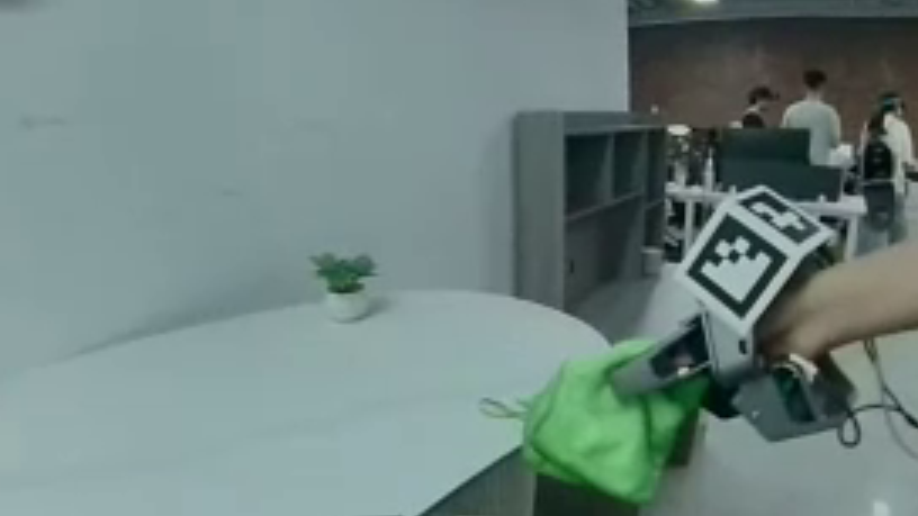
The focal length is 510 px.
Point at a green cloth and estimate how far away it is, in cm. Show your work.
Location: (605, 443)
Opposite edges: (550, 384), (673, 448)
Span in pixels = sqrt((673 - 550)^2 + (448 - 384)^2) = 139 px
Physical span: about 12.3 cm
Distance = focal length * physical span / span in pixels = 510 * 12.3 / 139 = 45.1 cm
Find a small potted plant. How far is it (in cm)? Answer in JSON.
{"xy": [342, 274], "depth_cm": 70.0}
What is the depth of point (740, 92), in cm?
423.1
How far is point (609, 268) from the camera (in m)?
1.740
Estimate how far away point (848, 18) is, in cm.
357.1
